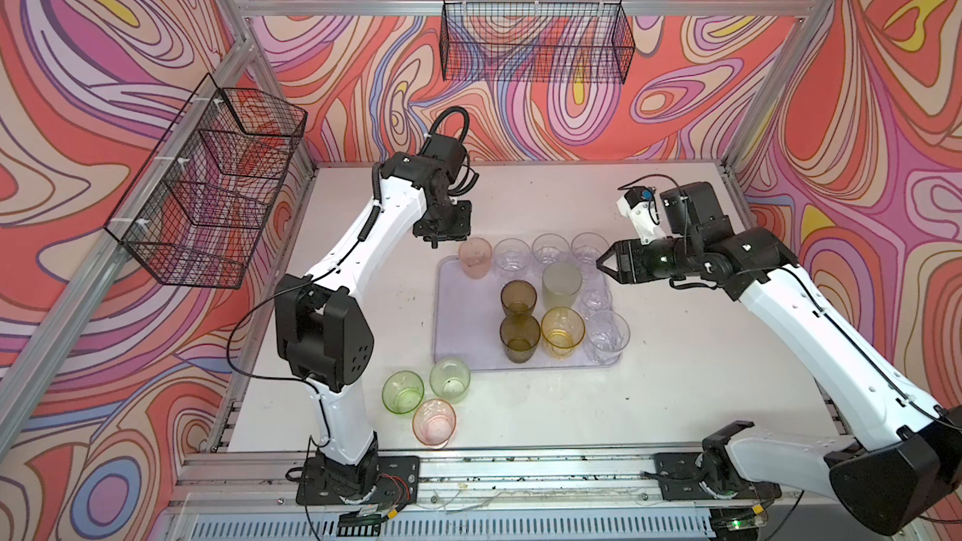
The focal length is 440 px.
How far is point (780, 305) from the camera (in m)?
0.475
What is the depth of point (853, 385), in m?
0.425
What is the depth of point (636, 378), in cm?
87.2
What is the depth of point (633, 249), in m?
0.658
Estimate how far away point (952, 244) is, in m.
0.647
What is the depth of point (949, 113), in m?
0.656
